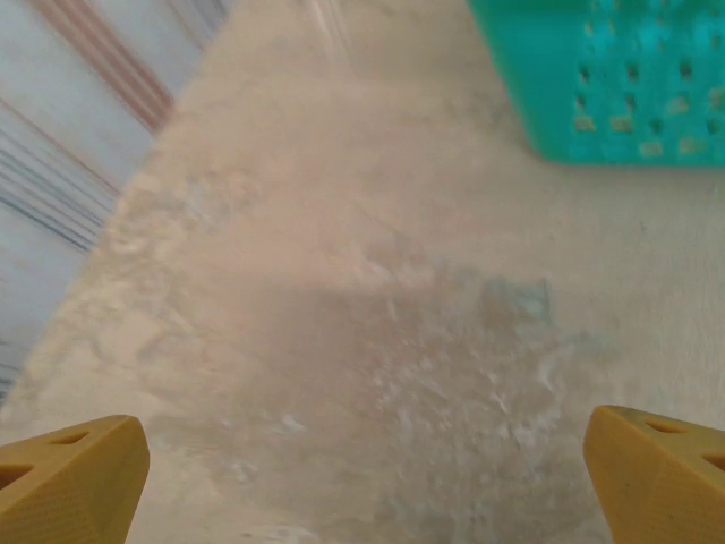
Q: does the gripper need to shift left to line up with the teal basket at (615, 82)
Answer yes or no.
A: no
Q: What's the approach-axis offset to the teal basket at (615, 82) from the fingertips?
A: Looks like 65 millimetres.
Q: Determine the vertical component, in the gripper camera image, of the teal basket at (615, 82)'s offset from the gripper's pointing line.
A: Target offset 65 millimetres up.
